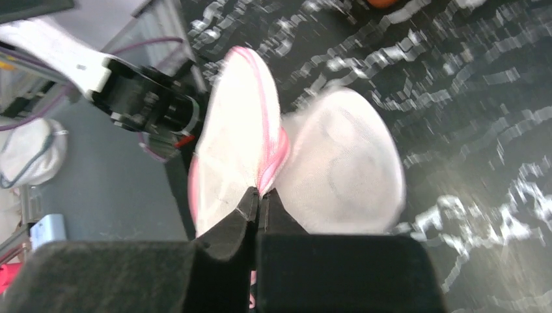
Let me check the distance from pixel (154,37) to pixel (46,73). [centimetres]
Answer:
24.7
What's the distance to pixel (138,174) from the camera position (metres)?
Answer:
0.505
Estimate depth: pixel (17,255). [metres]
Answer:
0.625
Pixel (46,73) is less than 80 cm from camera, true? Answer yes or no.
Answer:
yes
